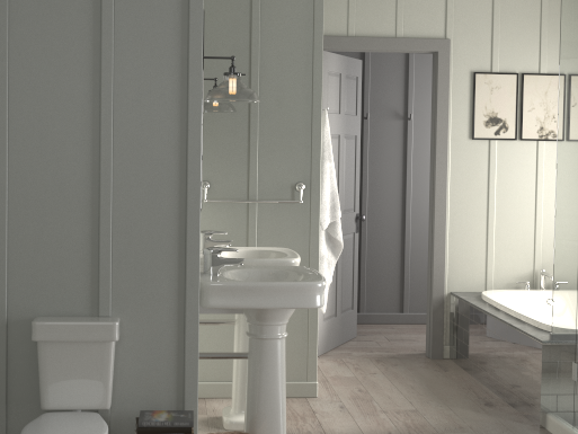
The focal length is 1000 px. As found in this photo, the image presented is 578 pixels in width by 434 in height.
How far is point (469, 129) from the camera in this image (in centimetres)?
687

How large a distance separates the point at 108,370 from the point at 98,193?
68 cm

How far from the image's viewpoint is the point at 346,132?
724cm

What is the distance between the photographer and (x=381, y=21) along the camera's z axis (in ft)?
22.1

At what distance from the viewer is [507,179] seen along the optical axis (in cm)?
693

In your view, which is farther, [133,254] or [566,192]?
[566,192]

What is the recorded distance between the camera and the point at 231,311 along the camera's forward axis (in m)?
4.33

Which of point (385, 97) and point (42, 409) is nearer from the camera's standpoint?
point (42, 409)

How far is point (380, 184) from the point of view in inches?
321

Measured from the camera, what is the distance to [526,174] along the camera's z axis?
6944 millimetres

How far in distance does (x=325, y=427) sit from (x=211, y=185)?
149 cm

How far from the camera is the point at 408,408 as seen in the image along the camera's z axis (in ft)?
18.5

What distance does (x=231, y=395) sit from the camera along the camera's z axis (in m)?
5.75

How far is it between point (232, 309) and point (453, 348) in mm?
2928

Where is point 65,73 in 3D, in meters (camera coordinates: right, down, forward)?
(-0.86, -0.55, 3.80)

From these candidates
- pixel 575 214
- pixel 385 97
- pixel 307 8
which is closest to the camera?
pixel 575 214

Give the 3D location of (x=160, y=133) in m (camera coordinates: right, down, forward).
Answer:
(-0.50, -0.33, 3.86)

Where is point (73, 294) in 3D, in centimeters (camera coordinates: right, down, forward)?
(-84, 30, 387)

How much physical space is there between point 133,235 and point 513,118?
12.4 ft

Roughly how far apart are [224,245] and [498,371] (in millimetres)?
1915

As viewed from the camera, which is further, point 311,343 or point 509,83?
point 509,83

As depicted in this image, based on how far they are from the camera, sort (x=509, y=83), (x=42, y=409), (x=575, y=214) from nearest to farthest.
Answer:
1. (x=42, y=409)
2. (x=575, y=214)
3. (x=509, y=83)

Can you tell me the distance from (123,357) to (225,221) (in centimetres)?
188
